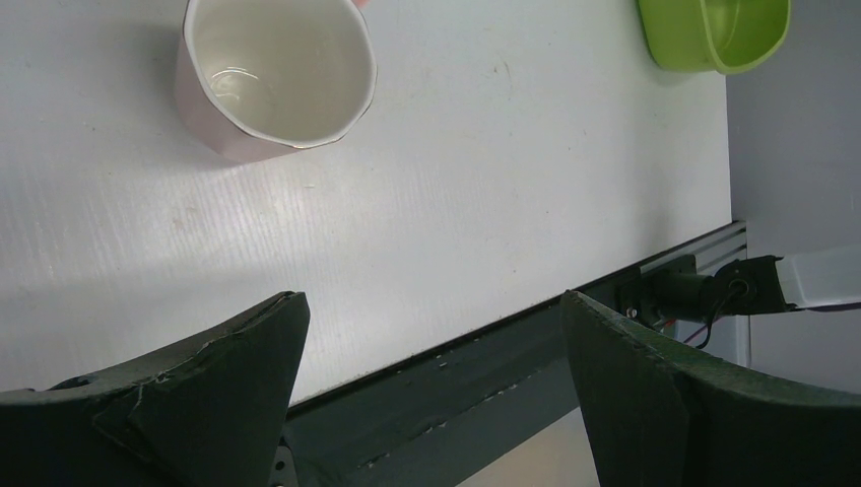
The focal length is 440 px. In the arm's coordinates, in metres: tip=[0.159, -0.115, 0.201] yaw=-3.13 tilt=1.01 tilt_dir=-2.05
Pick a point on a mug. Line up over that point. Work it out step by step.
Mug: at (276, 65)
Spot straight below the gripper: (271, 267)
Offset right in the picture ≈ -0.006 m
Offset up in the picture ≈ 0.126 m
Picture right, in the arm's axes = (cos(yaw), sin(yaw)) = (cos(-3.13), sin(-3.13)) = (-1.000, -0.012)
Picture up, in the arm's axes = (-sin(yaw), cos(yaw)) = (0.012, -1.000)
Move = offset right · picture right + offset up · picture up = -0.006 · (-1.000, -0.012) + 0.126 · (0.012, -1.000) = (0.008, -0.126) m
New position = tip + move = (0.159, -0.115) + (0.008, -0.126) = (0.167, -0.241) m
Length of the move = √(0.008² + (-0.126)²) = 0.126 m
Lined up before moving (within 0.02 m)? 0.126 ≥ 0.02, so no
